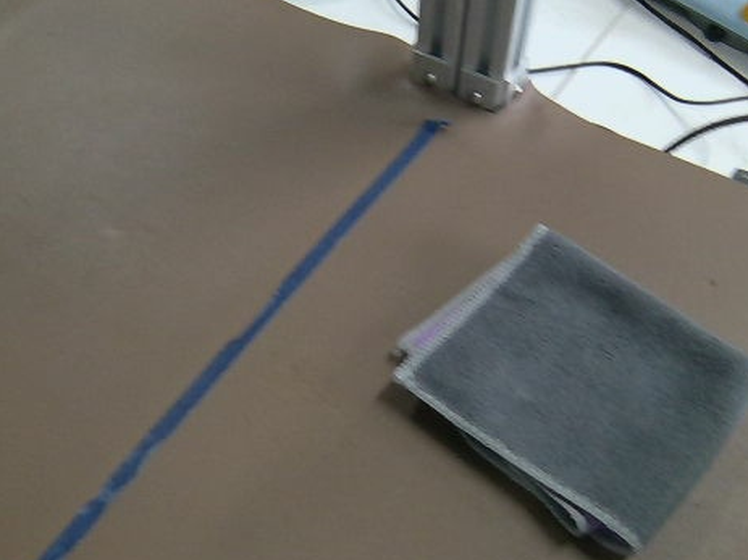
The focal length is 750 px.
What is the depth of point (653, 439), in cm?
33.1
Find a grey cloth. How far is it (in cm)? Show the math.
Pixel: (603, 401)
Opposite edges: (467, 290), (699, 475)
Size in the image = √((699 - 467)² + (475 - 290)²) = 297 px
Real size ≈ 13.7 cm
Depth = focal length × real size / size in the image = 750 × 13.7 / 297 = 34.6 cm
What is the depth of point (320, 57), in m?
0.501
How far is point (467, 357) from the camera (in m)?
0.360
